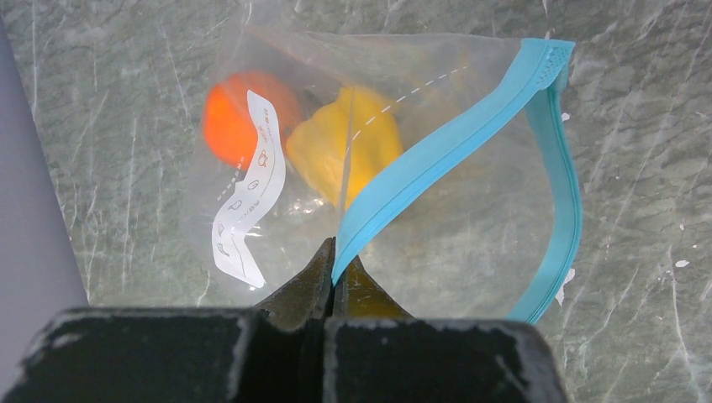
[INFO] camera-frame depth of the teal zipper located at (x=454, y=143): 10.2 cm
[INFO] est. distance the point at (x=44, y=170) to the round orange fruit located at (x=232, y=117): 28.2 cm
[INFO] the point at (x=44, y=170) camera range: 39.8 cm
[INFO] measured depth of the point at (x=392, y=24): 28.5 cm
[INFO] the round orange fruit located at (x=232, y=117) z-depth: 27.6 cm
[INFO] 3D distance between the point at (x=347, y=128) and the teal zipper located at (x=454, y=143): 15.5 cm
